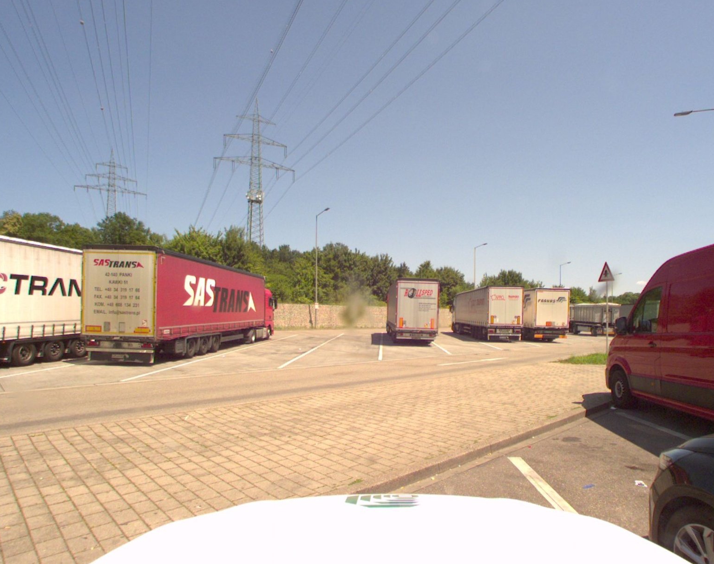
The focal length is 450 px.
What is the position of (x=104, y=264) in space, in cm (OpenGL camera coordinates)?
(-838, 52, -1555)

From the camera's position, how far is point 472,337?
1439 inches

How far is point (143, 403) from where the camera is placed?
8.40m

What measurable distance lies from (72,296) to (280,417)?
14.3 metres

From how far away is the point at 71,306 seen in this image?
56.4 feet

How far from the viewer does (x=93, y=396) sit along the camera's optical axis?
31.9 feet

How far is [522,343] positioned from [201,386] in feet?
84.7

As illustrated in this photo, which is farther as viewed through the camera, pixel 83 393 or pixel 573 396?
pixel 83 393

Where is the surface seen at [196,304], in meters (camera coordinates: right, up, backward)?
(-6.46, -0.97, -18.57)

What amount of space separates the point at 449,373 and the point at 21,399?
33.6 ft

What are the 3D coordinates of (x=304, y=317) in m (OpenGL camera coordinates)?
(-5.43, -3.81, -48.22)

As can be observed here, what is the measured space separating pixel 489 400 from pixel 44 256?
15.6 m

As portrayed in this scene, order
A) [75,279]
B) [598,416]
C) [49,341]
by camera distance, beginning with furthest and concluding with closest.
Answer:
1. [75,279]
2. [49,341]
3. [598,416]

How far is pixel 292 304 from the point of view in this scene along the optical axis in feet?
156

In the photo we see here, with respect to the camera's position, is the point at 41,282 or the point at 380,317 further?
the point at 380,317

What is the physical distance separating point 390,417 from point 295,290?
45093 mm

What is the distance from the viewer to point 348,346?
25.5m

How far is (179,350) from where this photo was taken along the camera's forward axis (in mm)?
17011

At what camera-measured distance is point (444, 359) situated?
18.3m

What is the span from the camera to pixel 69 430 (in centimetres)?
576

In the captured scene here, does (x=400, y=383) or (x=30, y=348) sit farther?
(x=30, y=348)

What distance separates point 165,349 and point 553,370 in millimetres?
13492

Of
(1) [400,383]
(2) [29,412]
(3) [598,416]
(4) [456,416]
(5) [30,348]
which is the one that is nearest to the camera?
(4) [456,416]
